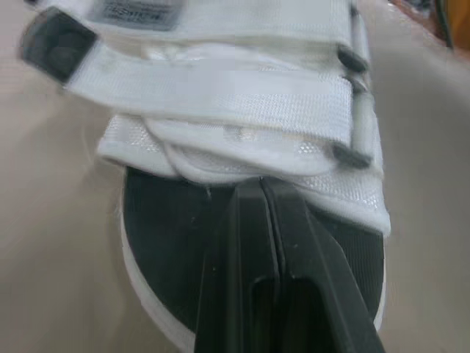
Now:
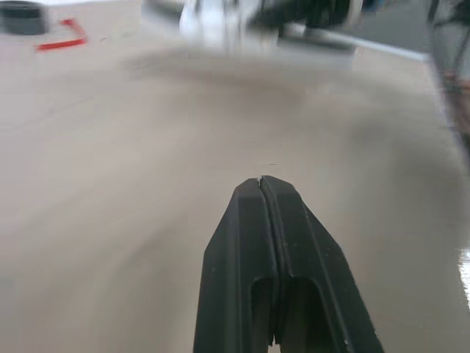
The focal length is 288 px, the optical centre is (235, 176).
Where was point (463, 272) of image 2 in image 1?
out of view
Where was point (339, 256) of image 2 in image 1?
on the gripper
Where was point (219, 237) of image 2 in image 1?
on the gripper
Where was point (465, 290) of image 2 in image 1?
out of view
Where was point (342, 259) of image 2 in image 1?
on the gripper
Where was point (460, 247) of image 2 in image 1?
out of view
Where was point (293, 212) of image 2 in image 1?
on the gripper
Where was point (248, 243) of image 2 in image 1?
on the gripper
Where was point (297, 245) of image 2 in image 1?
on the gripper
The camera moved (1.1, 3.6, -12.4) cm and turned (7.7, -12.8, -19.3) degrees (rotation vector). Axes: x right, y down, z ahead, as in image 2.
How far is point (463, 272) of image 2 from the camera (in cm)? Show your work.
Same point in image 1: out of view, so can't triangulate
Depth ≈ 18.8 cm
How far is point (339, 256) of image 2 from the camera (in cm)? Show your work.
Same point in image 1: it moves with the camera, so can't triangulate
Depth ≈ 6.2 cm
